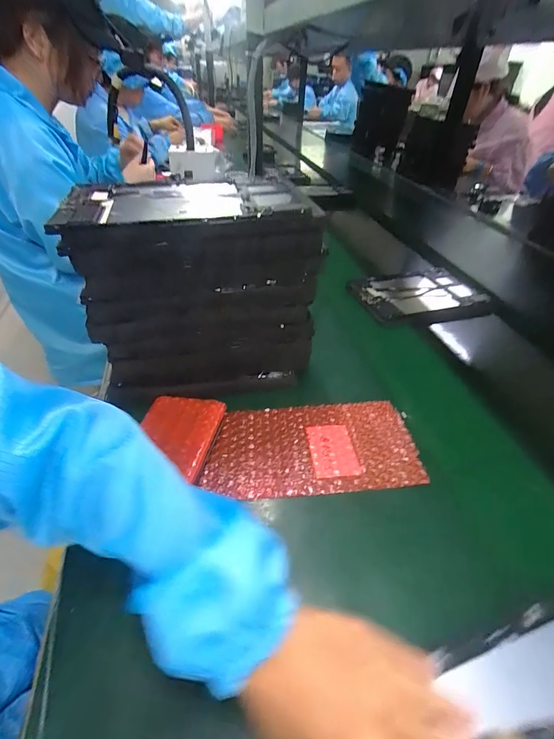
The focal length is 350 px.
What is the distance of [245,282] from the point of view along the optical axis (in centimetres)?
36.4

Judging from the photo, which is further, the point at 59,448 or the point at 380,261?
the point at 380,261

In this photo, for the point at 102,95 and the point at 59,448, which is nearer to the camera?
the point at 59,448

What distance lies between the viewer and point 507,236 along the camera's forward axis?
1.154m

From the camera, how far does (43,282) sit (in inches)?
31.97

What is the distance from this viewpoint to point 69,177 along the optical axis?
703mm

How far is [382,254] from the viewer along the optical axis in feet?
3.308

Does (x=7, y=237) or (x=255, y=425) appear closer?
(x=255, y=425)

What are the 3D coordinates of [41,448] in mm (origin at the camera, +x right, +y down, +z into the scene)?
(-155, 52, 233)

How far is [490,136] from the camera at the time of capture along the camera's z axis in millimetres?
1498

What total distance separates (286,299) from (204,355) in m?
0.117

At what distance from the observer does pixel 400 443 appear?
0.406 metres

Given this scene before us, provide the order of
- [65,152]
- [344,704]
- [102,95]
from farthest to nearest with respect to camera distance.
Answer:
[102,95] > [65,152] > [344,704]

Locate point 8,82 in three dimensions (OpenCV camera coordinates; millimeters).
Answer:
(-508, -543, 671)

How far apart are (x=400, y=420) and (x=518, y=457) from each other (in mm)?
159

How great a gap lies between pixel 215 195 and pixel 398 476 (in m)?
0.364

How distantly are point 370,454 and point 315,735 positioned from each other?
0.250 meters

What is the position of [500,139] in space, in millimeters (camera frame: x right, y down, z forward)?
(959, -986, 1520)

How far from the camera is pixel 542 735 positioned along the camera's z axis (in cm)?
21.7

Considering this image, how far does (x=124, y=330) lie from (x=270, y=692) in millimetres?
324

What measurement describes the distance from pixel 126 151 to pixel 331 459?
3.160ft

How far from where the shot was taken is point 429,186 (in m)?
1.316

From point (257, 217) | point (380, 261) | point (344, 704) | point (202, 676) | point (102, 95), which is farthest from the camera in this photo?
point (102, 95)
